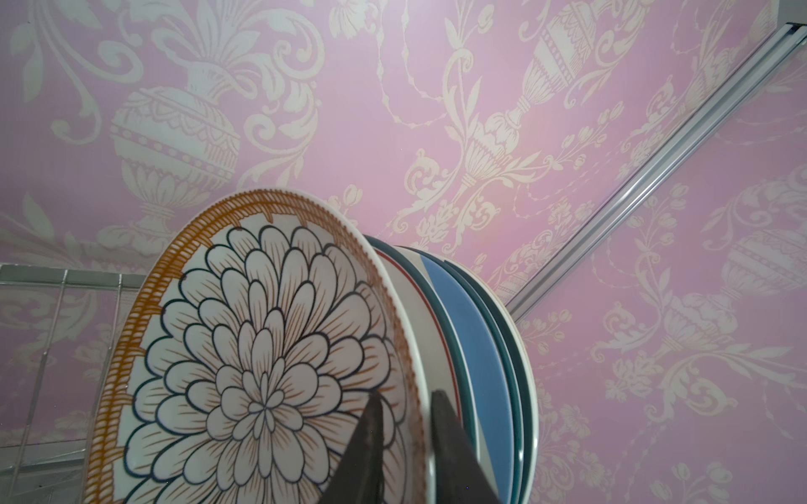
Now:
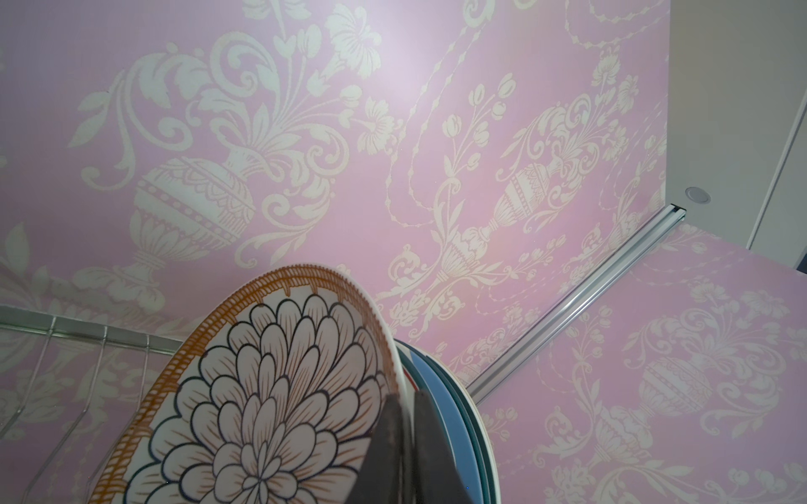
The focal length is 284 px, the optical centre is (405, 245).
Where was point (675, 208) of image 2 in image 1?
[792, 28]
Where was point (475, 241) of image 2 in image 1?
[503, 130]
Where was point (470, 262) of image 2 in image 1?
[500, 158]
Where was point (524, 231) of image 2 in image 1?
[565, 106]
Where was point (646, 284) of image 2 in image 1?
[739, 145]
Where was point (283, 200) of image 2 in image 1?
[266, 121]
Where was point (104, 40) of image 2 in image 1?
out of view
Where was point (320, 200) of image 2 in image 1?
[306, 112]
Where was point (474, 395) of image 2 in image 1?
[523, 302]
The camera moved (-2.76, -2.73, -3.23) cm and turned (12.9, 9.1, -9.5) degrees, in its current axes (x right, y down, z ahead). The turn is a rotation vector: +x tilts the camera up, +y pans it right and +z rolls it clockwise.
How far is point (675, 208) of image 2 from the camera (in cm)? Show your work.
Same point in image 1: (792, 28)
Lens distortion: small, but non-square pixels can throw off triangulation
Depth by eye ≈ 58.3 cm
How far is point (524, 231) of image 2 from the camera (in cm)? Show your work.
Same point in image 1: (565, 106)
Lens distortion: small, but non-square pixels can throw off triangulation
Depth by eye ≈ 45.2 cm
